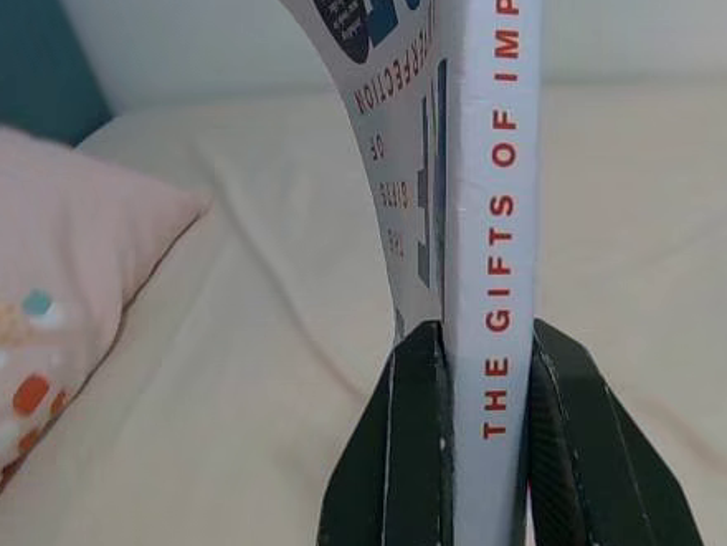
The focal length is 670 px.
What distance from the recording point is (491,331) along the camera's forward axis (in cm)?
8.6

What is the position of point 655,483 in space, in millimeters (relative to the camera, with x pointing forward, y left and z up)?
(69, -31, -22)

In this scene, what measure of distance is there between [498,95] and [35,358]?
2.033 ft

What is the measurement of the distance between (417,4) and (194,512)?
46.3 cm

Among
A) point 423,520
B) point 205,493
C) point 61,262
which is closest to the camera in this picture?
point 423,520

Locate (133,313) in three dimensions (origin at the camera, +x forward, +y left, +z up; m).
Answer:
(0.726, 0.241, -0.042)

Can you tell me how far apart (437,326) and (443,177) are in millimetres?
21

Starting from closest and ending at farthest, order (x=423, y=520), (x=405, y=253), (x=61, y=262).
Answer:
(x=423, y=520)
(x=405, y=253)
(x=61, y=262)

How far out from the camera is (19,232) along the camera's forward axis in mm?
686

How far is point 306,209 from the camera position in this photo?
81.5 cm

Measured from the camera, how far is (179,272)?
2.527 ft

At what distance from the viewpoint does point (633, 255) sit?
0.640m

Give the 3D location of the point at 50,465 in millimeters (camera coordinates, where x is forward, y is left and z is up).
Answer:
(585, 259, -160)

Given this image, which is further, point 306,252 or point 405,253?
point 306,252

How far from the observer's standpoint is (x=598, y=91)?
2.974 ft

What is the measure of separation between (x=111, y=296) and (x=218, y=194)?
232mm

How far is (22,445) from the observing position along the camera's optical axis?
591 mm

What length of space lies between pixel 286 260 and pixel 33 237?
0.247 meters

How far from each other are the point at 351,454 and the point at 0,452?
1.908ft

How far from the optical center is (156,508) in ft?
1.712

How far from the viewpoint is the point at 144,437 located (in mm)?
585

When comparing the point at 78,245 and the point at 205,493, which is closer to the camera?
the point at 205,493

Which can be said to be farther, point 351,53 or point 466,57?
point 351,53
